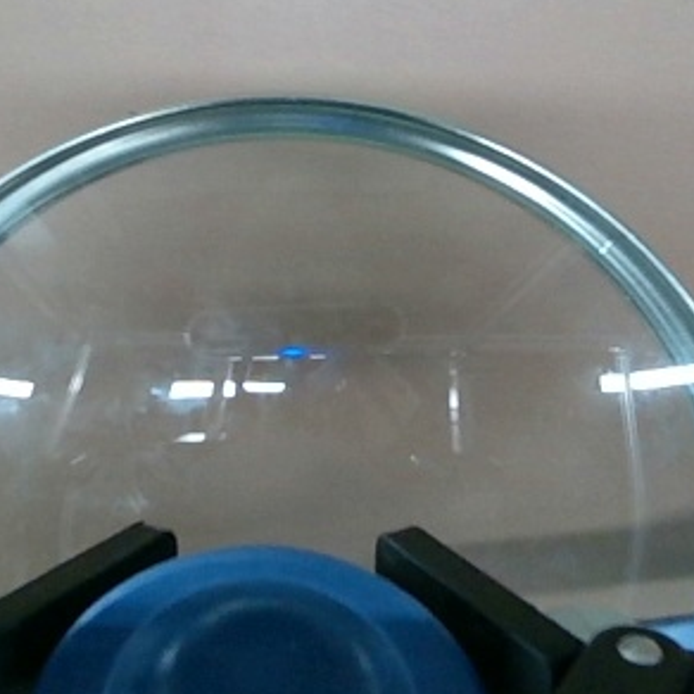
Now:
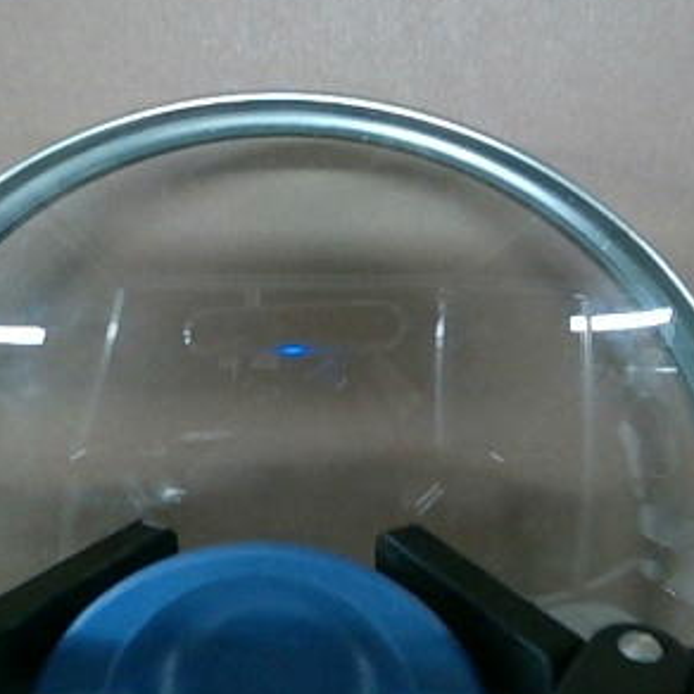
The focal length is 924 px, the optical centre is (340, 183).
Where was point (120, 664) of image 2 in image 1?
on the gripper
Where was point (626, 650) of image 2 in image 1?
on the gripper
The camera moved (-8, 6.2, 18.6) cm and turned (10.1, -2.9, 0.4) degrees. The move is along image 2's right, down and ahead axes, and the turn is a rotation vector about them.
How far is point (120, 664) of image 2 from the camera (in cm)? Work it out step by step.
Same point in image 1: it moves with the camera, so can't triangulate
Estimated depth: about 11.0 cm
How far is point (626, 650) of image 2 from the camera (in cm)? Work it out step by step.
Same point in image 1: it moves with the camera, so can't triangulate
Estimated depth: about 10.6 cm
